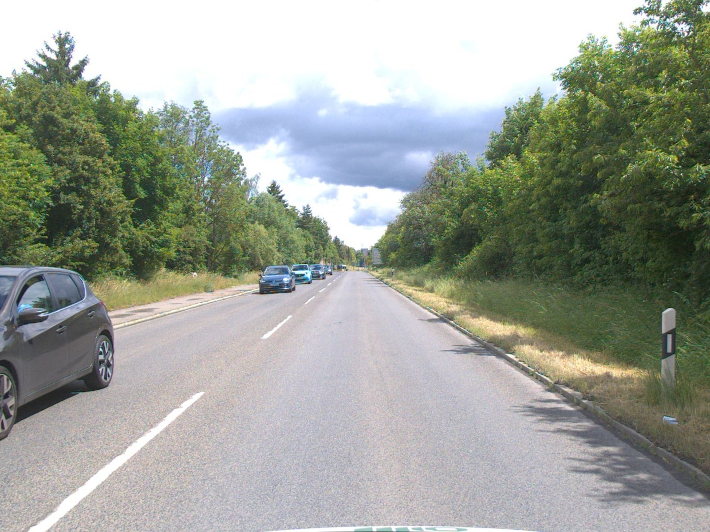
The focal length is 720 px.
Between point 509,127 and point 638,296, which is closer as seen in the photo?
point 638,296

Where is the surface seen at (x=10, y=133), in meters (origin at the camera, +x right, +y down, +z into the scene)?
(-12.80, -4.71, 26.97)

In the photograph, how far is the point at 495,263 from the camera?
3659cm

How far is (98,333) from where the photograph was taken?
897 cm

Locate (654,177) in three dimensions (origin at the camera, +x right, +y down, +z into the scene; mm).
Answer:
(5438, -1537, 12870)

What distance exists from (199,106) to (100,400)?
5356cm

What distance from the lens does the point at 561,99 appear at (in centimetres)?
2246

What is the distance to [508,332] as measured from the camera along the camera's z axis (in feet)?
47.0

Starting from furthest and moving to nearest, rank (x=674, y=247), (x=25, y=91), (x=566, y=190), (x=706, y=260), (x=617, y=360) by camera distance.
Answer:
(x=25, y=91)
(x=566, y=190)
(x=674, y=247)
(x=706, y=260)
(x=617, y=360)

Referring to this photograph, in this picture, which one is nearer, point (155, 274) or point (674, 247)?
point (674, 247)

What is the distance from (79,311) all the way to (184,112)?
171 feet

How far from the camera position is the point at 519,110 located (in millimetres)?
50065

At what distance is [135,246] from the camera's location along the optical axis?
37077mm

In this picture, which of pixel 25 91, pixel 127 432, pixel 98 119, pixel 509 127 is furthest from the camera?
pixel 509 127

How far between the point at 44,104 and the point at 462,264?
24.1 metres

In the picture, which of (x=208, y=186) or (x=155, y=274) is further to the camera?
(x=208, y=186)

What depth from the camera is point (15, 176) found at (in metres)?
25.7

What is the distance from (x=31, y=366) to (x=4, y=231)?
73.1ft

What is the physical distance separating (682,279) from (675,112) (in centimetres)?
335

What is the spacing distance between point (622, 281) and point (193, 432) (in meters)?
15.4

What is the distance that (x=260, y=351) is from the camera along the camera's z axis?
40.9 ft

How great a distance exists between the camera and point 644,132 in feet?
49.3

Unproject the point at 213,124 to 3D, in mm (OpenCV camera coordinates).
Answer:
(-11795, -11298, 60139)
